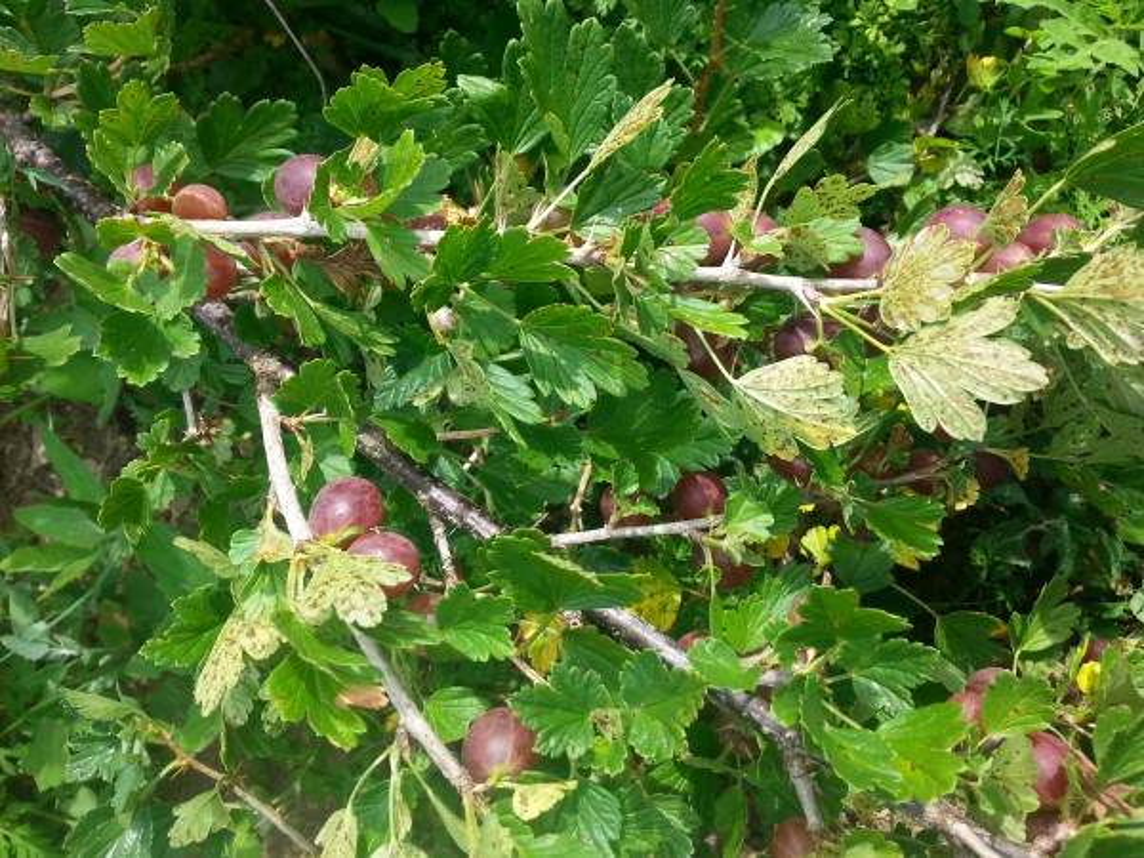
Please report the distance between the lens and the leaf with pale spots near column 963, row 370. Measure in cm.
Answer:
37
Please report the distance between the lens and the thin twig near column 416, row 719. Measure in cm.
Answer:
38
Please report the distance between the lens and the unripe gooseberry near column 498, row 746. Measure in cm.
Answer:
39
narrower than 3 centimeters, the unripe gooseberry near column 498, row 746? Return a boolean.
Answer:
true
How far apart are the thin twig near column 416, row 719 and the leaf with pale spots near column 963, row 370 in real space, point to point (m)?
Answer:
0.16
